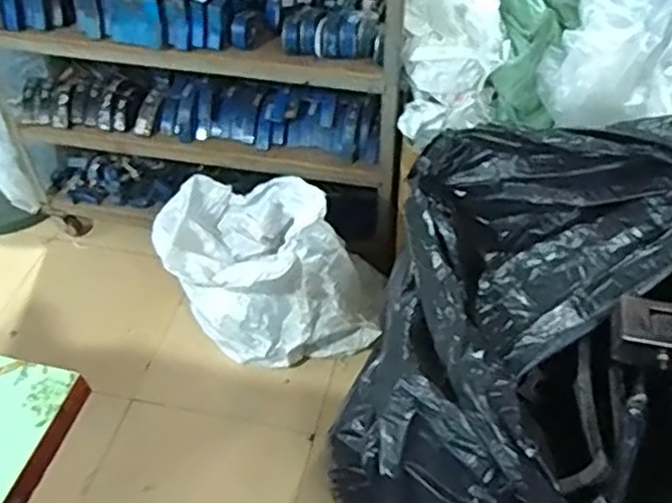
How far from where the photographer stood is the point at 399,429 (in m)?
0.868

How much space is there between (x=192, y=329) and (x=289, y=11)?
0.880m

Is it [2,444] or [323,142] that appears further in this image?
[323,142]

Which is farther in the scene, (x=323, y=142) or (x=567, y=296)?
(x=323, y=142)

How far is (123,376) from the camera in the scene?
1869 mm

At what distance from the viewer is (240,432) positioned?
1747mm

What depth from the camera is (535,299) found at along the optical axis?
0.949 metres

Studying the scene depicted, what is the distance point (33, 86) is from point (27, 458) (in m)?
1.296

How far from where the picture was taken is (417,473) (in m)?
0.873

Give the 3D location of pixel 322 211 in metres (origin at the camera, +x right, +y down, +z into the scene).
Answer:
(-0.027, -0.083, 1.482)

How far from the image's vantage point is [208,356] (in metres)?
1.892

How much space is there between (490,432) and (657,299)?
24.7cm

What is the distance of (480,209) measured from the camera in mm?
1131

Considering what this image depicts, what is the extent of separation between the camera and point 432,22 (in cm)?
164.0

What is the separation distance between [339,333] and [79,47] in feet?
3.159

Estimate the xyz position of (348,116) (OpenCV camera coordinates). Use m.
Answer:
(0.034, -0.348, 1.816)

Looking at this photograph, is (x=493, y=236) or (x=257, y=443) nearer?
(x=493, y=236)

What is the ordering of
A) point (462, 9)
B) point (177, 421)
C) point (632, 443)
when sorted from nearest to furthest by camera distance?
point (632, 443), point (462, 9), point (177, 421)

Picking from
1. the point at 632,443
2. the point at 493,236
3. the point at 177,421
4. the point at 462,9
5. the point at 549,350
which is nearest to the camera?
the point at 632,443

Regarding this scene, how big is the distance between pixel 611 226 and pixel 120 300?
1.470 metres

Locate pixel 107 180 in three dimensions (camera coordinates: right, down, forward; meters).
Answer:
(-0.678, -0.209, 2.109)

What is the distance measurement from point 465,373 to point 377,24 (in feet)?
3.382

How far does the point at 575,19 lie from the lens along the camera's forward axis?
1.590 meters
